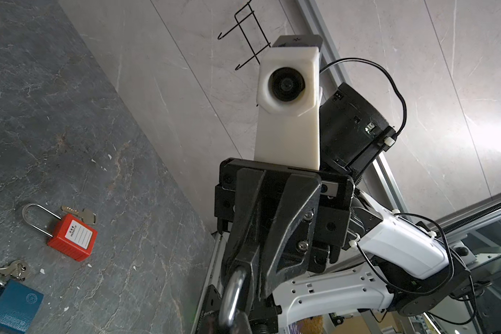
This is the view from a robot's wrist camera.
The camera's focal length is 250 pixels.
Prompt: To set a cup at the far left of the pair in the image, next to which object should it go, the silver shackle at (233, 298) or the blue padlock at (10, 305)?
Response: the blue padlock

Prompt: With the picture turned half a revolution, where would the blue padlock at (10, 305) lie relative to the gripper, left or right?
Response: right

Prompt: If a grayscale depth render shows close things white and distant things black, which would be blacker, the blue padlock at (10, 305) or the silver shackle at (233, 298)?
Response: the blue padlock

